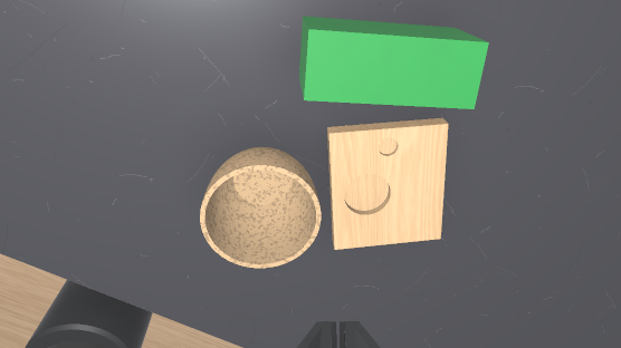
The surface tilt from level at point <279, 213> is 64°.
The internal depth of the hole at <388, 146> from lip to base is 0.4 cm.
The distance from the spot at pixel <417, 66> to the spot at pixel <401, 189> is 11.8 cm.
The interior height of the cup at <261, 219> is 5.9 cm.
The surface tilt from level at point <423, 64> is 0°.
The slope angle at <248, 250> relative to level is 87°.
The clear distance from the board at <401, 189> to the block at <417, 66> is 2.6 cm.
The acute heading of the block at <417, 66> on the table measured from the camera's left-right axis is 4°.
